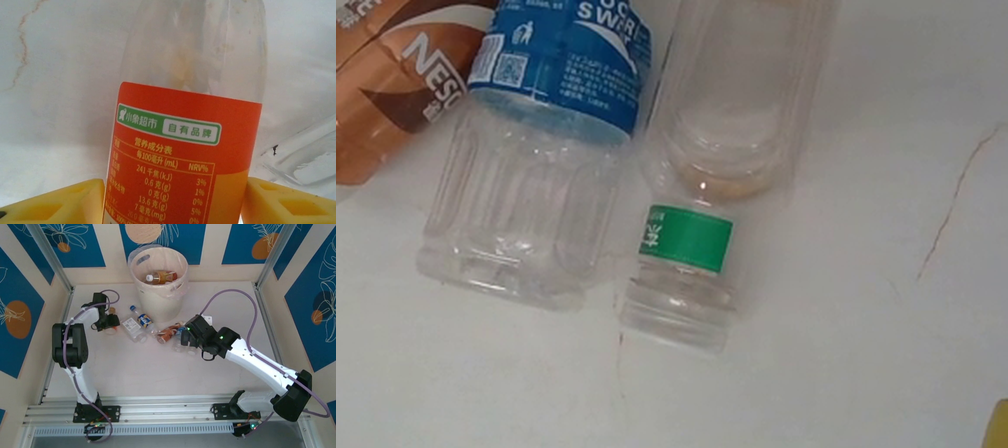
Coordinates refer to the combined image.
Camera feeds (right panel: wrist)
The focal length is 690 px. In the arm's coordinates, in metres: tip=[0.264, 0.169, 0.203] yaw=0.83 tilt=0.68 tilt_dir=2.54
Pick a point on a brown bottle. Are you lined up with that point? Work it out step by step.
Brown bottle: pixel (388, 79)
Where the gripper would land if it went straight down: (695, 362)
Offset right in the picture ≈ -0.111 m
Offset up in the picture ≈ 0.103 m
Picture right, in the arm's axes = (cos(yaw), sin(yaw)) = (cos(0.83), sin(0.83)) = (0.675, 0.738)
Picture up, in the arm's axes = (-sin(yaw), cos(yaw)) = (-0.738, 0.675)
Move = offset right · picture right + offset up · picture up = -0.111 · (0.675, 0.738) + 0.103 · (-0.738, 0.675) = (-0.151, -0.012) m
Goal = tip + move = (0.264, 0.169) + (-0.151, -0.012) = (0.113, 0.157) m
Length of the move = √((-0.151)² + (-0.012)²) = 0.151 m
Lined up (within 0.02 m)? 0.151 ≥ 0.02, so no
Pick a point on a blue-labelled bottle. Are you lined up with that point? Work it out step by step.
Blue-labelled bottle: pixel (554, 99)
Where the gripper would land if it went straight down: (695, 362)
Offset right in the picture ≈ -0.046 m
Offset up in the picture ≈ 0.092 m
Picture right, in the arm's axes = (cos(yaw), sin(yaw)) = (cos(0.83), sin(0.83)) = (0.675, 0.738)
Picture up, in the arm's axes = (-sin(yaw), cos(yaw)) = (-0.738, 0.675)
Move = offset right · picture right + offset up · picture up = -0.046 · (0.675, 0.738) + 0.092 · (-0.738, 0.675) = (-0.099, 0.028) m
Goal = tip + move = (0.264, 0.169) + (-0.099, 0.028) = (0.165, 0.197) m
Length of the move = √((-0.099)² + 0.028²) = 0.103 m
Lined up (within 0.02 m)? 0.103 ≥ 0.02, so no
